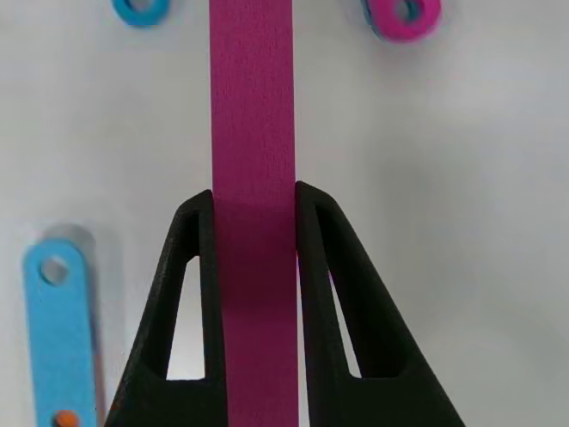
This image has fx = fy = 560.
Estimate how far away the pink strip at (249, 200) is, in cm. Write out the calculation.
True size: about 1.8 cm
Opposite edges: (213, 201), (294, 200)
Size in pixels = sqrt((294 - 213)^2 + (201 - 200)^2) = 81 px
Distance = focal length * true size / size in pixels = 560 * 1.8 / 81 = 12.4 cm
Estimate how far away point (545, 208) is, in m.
0.179
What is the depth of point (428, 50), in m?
0.179
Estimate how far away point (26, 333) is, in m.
0.190
